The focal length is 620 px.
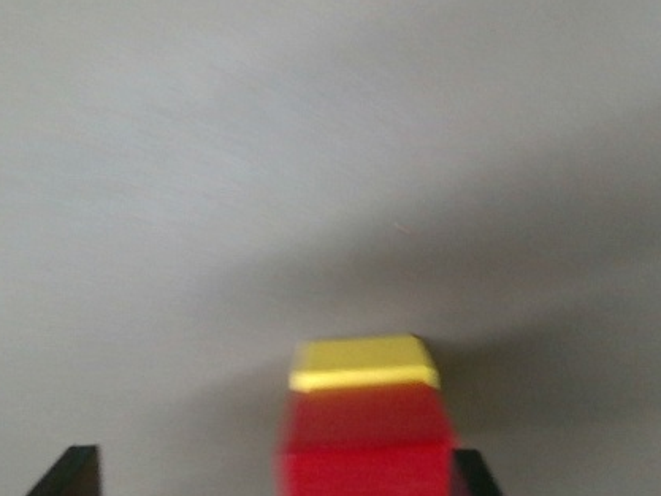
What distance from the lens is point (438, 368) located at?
0.267 metres

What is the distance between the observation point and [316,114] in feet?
0.833

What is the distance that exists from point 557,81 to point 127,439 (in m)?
0.241

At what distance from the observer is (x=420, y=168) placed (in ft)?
0.840

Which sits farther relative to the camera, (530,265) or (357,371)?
(530,265)

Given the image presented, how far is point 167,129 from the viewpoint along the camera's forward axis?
0.256 meters

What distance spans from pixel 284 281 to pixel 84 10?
141 millimetres

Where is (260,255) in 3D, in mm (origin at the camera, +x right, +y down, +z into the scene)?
(-30, 3, 262)

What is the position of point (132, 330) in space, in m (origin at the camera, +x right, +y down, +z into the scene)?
(-0.087, 0.036, 0.268)

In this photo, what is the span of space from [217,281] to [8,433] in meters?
0.120

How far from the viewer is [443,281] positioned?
10.32 inches

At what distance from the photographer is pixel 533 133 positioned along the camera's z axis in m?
0.253

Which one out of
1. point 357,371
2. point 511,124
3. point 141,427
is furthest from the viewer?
point 141,427

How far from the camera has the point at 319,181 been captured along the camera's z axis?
0.845 ft

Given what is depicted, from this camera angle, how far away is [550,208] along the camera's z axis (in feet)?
0.844

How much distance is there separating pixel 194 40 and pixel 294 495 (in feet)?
0.588

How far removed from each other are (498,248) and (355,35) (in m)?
0.106

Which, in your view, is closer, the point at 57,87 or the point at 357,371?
the point at 357,371

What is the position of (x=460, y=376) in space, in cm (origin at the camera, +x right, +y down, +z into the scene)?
(5.6, 5.5, 26.7)

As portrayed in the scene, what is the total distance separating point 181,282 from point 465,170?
129 mm

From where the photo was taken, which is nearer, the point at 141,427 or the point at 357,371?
the point at 357,371

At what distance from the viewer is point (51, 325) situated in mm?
268

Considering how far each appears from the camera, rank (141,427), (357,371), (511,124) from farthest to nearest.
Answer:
(141,427)
(511,124)
(357,371)
